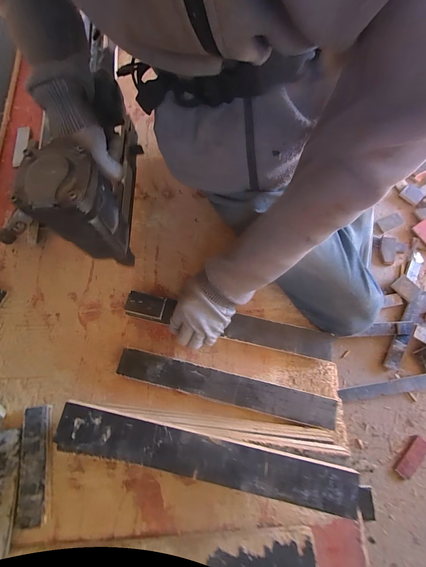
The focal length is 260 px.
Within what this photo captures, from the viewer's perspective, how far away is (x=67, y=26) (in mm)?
292

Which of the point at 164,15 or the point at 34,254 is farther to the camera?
the point at 34,254

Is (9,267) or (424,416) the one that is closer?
(9,267)

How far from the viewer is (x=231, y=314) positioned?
1.325 ft

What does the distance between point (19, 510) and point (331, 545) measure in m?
0.467

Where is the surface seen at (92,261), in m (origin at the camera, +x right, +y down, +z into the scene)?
(-0.240, -0.044, 0.509)

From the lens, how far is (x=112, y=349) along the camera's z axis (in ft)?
1.506

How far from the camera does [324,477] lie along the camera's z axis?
0.307 metres

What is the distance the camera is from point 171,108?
0.365 m

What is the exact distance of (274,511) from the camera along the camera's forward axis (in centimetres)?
39.4

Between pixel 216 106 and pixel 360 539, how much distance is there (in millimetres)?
666

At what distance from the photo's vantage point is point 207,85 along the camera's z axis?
0.319 metres

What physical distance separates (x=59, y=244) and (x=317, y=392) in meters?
0.566

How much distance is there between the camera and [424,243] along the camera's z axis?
3.870ft

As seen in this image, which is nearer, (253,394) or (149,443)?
(149,443)

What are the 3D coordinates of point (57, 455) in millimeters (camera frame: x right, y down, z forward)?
(-244, 271, 401)

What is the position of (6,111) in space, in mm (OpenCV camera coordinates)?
(-503, -421, 624)

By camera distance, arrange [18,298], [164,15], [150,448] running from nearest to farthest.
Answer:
1. [164,15]
2. [150,448]
3. [18,298]

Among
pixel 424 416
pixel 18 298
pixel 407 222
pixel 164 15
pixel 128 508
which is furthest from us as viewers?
pixel 407 222

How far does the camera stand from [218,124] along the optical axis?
13.48 inches

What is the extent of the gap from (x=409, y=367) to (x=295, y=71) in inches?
46.13

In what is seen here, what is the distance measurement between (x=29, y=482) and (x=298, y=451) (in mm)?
402

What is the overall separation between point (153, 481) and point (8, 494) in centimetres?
20.9
